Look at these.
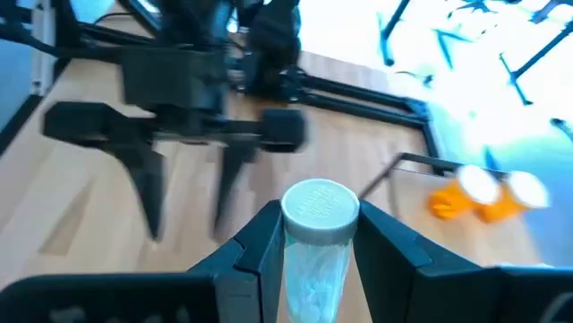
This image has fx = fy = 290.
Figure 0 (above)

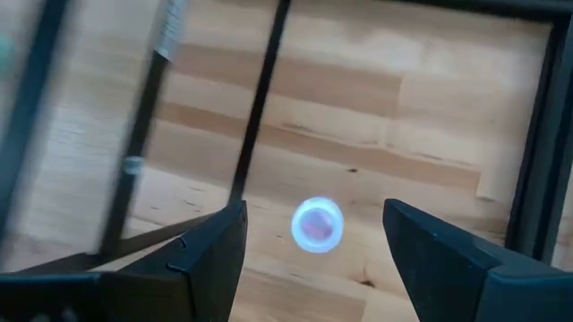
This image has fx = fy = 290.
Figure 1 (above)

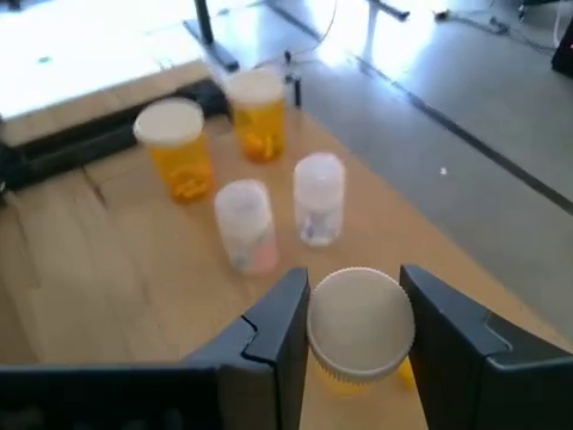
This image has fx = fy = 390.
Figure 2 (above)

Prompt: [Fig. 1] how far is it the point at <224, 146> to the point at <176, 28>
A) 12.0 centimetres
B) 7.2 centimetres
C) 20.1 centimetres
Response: A

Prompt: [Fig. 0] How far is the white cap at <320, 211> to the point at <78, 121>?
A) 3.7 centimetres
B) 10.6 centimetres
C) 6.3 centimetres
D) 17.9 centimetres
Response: D

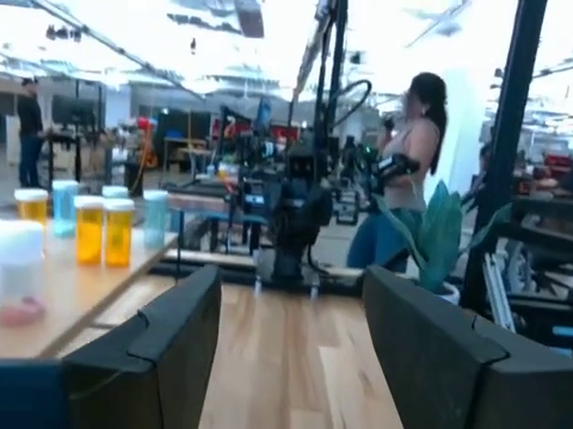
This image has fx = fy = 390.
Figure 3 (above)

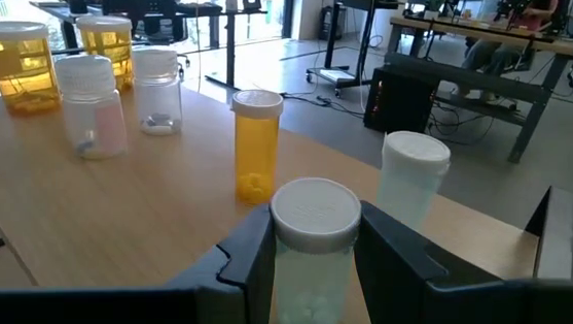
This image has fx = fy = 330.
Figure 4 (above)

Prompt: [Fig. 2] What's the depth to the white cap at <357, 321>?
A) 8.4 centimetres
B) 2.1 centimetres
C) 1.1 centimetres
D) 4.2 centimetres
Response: A

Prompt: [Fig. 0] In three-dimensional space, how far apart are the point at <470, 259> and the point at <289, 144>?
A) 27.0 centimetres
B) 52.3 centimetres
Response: A

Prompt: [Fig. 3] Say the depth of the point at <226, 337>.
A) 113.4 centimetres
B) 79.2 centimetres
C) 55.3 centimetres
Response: C

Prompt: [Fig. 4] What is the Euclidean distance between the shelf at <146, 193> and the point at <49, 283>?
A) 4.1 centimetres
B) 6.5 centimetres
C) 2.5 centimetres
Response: B

